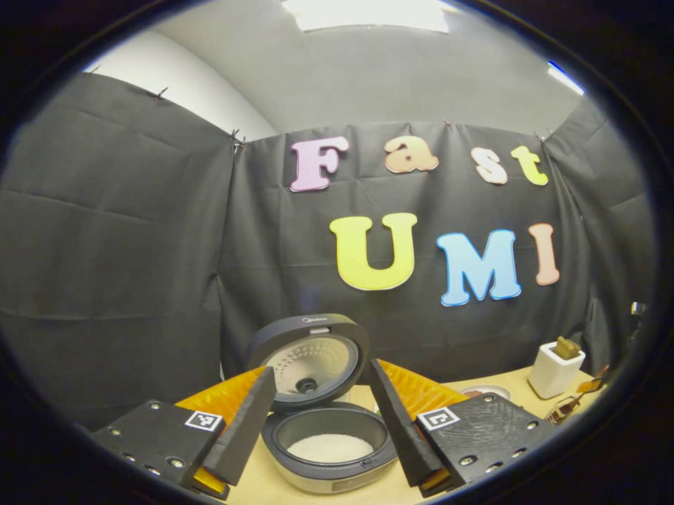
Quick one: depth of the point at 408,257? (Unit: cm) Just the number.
86.0
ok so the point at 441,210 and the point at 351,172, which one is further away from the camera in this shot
point at 351,172
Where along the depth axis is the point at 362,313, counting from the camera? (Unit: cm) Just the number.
86.2
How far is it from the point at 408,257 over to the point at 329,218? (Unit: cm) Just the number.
39.4
